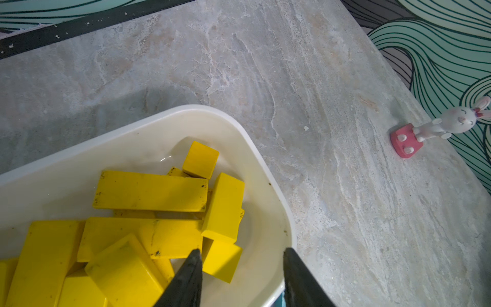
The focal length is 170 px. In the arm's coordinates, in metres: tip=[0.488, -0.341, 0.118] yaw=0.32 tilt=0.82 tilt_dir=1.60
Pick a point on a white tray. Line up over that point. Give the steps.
White tray: pixel (263, 166)
Where the gripper would land: (220, 238)
Gap right in the image ~ 0.031 m
Gap up in the image ~ 0.057 m
Image right, in the arm's axes = (cos(yaw), sin(yaw)) = (cos(0.32), sin(0.32)) = (0.949, 0.315)
Image up, in the arm's axes = (-sin(yaw), cos(yaw)) = (-0.315, 0.949)
Move = gap right * image right + gap up * image up = 0.031 * (0.949, 0.315) + 0.057 * (-0.315, 0.949) = (0.011, 0.064) m
New position = tip + move = (0.488, -0.341) + (0.011, 0.064) = (0.499, -0.277) m
Length of the move = sqrt(0.011**2 + 0.064**2) = 0.065 m
Lined up before moving (within 0.02 m)? 0.065 >= 0.02, so no
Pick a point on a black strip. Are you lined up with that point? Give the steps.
Black strip: pixel (80, 24)
Where the gripper would land: (220, 238)
Gap right in the image ~ -0.177 m
Gap up in the image ~ 0.231 m
Image right, in the arm's axes = (cos(yaw), sin(yaw)) = (cos(0.32), sin(0.32)) = (0.949, 0.315)
Image up, in the arm's axes = (-sin(yaw), cos(yaw)) = (-0.315, 0.949)
Move = gap right * image right + gap up * image up = -0.177 * (0.949, 0.315) + 0.231 * (-0.315, 0.949) = (-0.241, 0.163) m
New position = tip + move = (0.488, -0.341) + (-0.241, 0.163) = (0.247, -0.178) m
Length of the move = sqrt((-0.241)**2 + 0.163**2) = 0.291 m
Lined up (within 0.02 m)? 0.291 >= 0.02, so no
